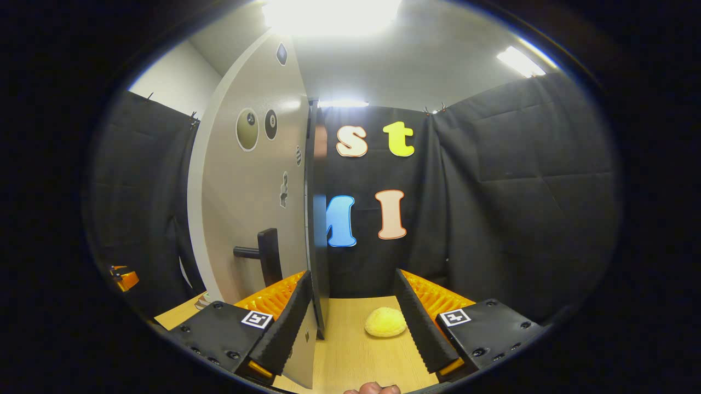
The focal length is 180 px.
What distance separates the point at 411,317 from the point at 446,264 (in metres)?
0.909

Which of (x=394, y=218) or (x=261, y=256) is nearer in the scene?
(x=261, y=256)

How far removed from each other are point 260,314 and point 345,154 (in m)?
1.003

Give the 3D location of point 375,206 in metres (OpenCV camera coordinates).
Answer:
(0.132, 0.030, 0.975)

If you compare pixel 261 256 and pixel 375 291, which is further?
pixel 375 291

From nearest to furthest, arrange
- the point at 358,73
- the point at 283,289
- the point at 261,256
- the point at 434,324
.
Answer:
the point at 434,324
the point at 283,289
the point at 261,256
the point at 358,73

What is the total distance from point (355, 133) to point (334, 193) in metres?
0.453

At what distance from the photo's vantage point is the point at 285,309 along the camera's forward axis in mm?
82

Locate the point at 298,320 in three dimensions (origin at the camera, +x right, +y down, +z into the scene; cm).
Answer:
(-3.8, 9.7, 9.3)

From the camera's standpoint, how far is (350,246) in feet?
2.979

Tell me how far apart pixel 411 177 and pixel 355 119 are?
0.565 m

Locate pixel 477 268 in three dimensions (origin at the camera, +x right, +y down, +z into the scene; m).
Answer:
(0.596, 0.363, 0.615)

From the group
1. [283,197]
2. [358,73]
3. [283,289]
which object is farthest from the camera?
[358,73]

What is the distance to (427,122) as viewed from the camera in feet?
3.465

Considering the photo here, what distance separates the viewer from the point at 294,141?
32.8 centimetres

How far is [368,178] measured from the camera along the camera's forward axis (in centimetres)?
99.5

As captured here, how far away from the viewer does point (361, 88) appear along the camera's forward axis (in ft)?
3.693

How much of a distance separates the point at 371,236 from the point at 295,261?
68.1cm

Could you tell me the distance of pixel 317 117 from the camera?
1.428ft

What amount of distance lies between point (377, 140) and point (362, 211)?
51.6 centimetres

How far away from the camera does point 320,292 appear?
0.443 metres

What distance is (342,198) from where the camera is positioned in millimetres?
930

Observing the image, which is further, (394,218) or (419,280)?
(394,218)
